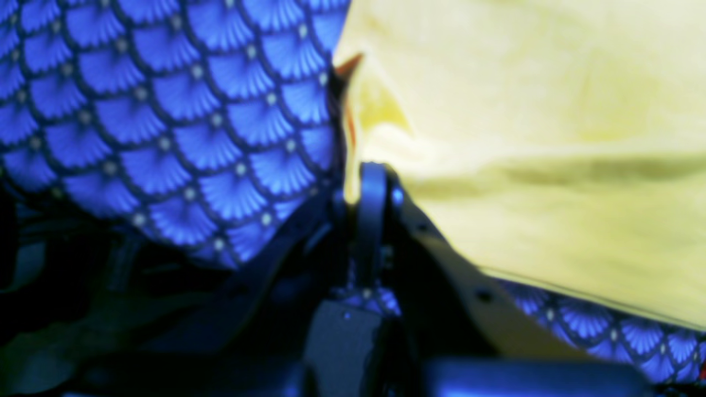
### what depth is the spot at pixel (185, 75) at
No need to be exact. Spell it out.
fifteen centimetres

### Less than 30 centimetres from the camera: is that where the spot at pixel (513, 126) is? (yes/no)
yes

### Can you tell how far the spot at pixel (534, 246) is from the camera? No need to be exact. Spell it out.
fifteen centimetres

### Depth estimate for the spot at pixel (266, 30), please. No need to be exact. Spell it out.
fifteen centimetres

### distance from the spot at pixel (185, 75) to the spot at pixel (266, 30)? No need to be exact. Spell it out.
five centimetres

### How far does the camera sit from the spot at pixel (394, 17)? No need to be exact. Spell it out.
fifteen centimetres

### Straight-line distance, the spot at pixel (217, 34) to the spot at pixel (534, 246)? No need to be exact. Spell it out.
nineteen centimetres

